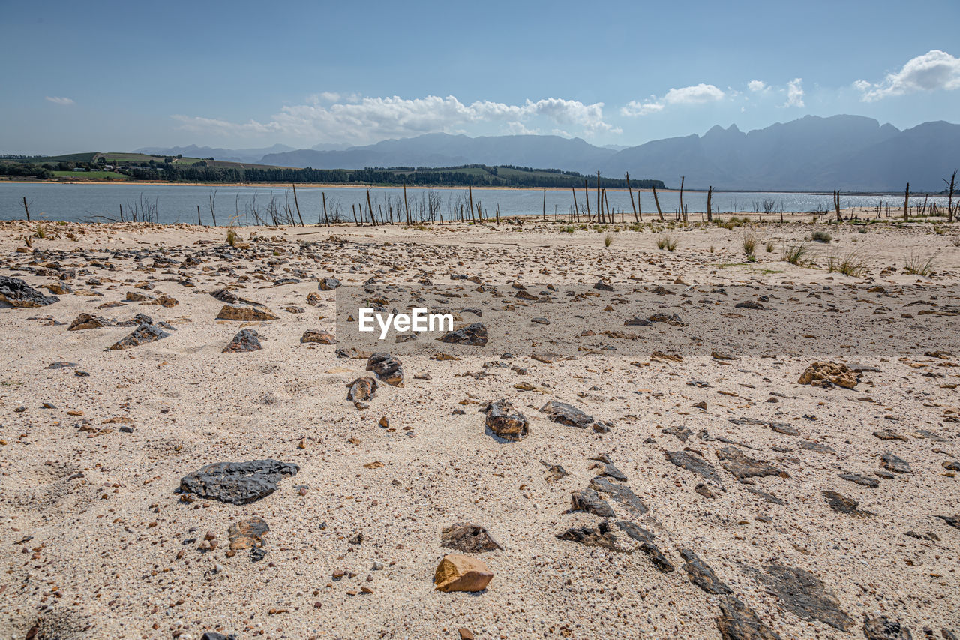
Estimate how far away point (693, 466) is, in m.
2.715
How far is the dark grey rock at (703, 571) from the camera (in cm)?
186.8
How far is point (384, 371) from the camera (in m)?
3.854
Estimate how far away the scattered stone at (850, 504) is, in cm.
237.5
